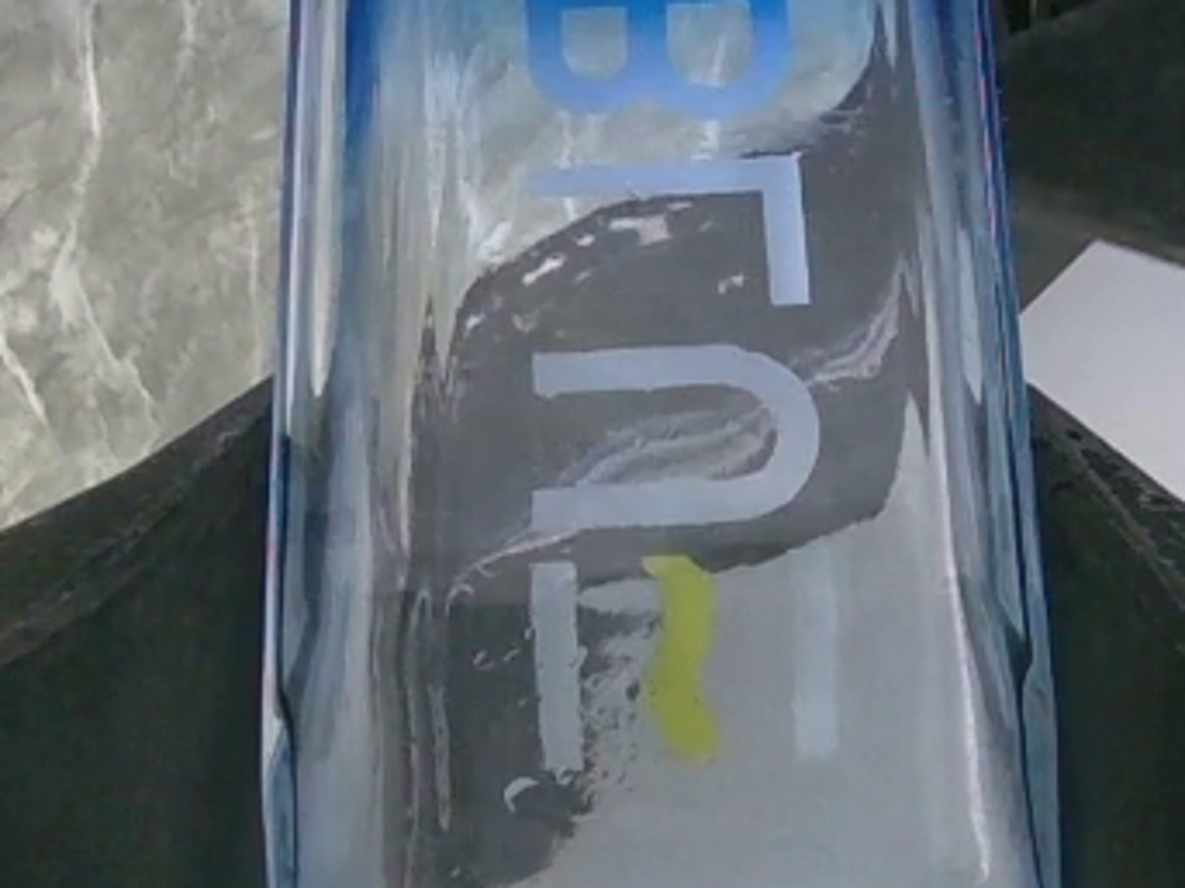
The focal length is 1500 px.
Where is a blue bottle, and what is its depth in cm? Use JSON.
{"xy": [658, 703], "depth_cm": 11.2}
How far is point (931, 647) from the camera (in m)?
0.114
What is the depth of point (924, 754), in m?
0.111
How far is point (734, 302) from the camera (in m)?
0.123
